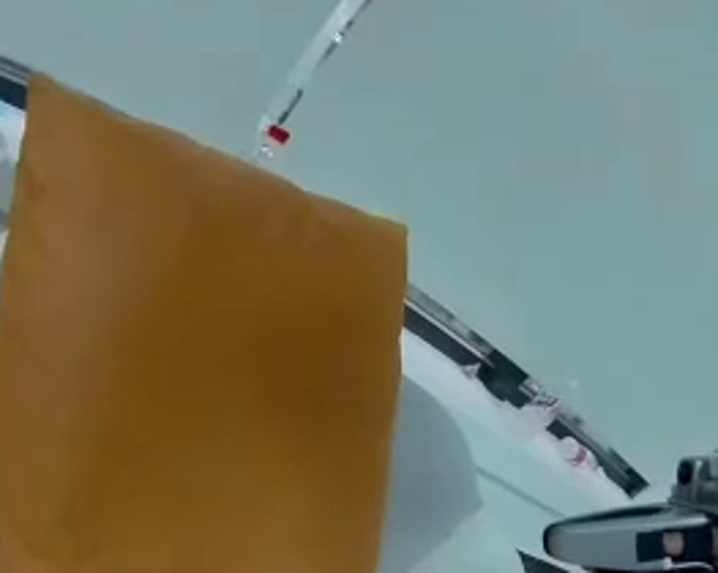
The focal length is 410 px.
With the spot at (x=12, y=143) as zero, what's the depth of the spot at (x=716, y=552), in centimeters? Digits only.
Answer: -44.9
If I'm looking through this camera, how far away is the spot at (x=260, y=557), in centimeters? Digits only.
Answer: 26.2
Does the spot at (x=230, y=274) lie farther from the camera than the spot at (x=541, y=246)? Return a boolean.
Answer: False
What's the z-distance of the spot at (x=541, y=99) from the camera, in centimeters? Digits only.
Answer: 83.2
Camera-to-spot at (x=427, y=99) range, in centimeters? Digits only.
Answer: 82.5
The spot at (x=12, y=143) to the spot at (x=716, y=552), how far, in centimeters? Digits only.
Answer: 101.9
